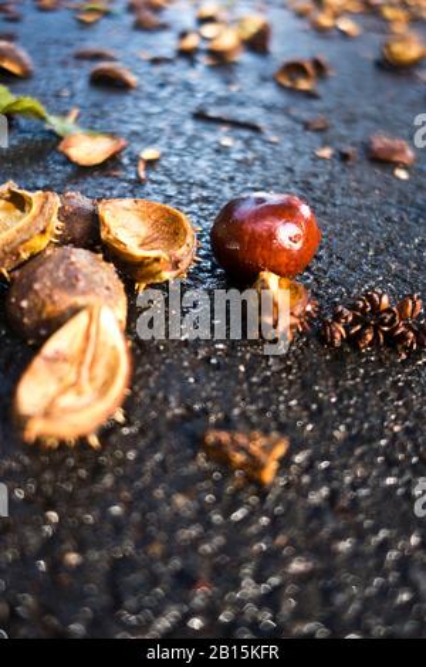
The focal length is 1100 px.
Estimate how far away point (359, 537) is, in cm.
29.0
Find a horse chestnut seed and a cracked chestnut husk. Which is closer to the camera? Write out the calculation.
Horse chestnut seed: pixel (266, 236), depth ≈ 33.3 cm
Cracked chestnut husk: pixel (74, 381), depth ≈ 28.5 cm
Comparison: 28.5 < 33.3
Closer to the camera: cracked chestnut husk
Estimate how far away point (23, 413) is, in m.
0.28
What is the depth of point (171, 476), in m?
0.29
